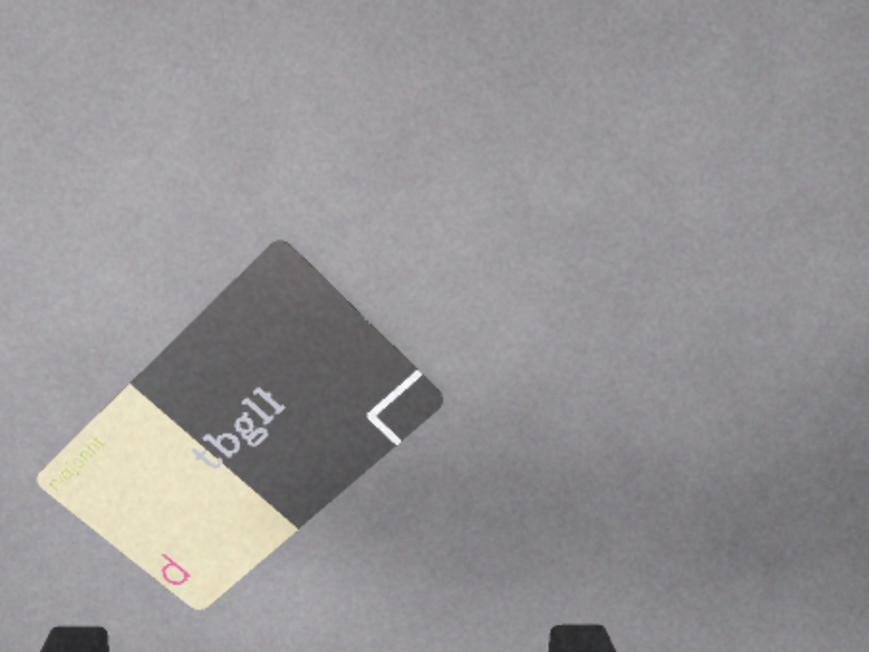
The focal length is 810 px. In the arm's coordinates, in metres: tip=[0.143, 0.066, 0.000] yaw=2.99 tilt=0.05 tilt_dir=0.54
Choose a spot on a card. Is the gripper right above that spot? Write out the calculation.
Card: pixel (240, 428)
Spot straight below the gripper: (338, 512)
Error right in the image ≈ -0.024 m
Error up in the image ≈ 0.023 m
Image right, in the arm's axes = (cos(yaw), sin(yaw)) = (cos(2.99), sin(2.99)) = (-0.989, 0.151)
Image up, in the arm's axes = (-sin(yaw), cos(yaw)) = (-0.151, -0.989)
Move = error right × image right + error up × image up = -0.024 × (-0.989, 0.151) + 0.023 × (-0.151, -0.989) = (0.020, -0.026) m
New position = tip + move = (0.143, 0.066) + (0.020, -0.026) = (0.163, 0.040) m
Length of the move = √(0.020² + (-0.026)²) = 0.033 m
Lined up (within 0.02 m)? 0.033 ≥ 0.02, so no
